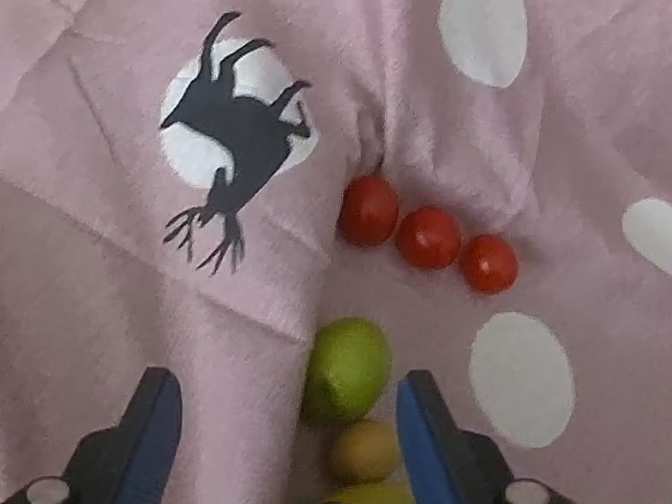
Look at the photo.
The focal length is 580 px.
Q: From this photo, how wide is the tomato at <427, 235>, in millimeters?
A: 31 mm
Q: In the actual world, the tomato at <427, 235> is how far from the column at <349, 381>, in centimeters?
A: 8.9 cm
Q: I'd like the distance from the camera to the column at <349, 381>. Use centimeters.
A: 18.9 cm
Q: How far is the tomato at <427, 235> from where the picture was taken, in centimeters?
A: 25.1 cm
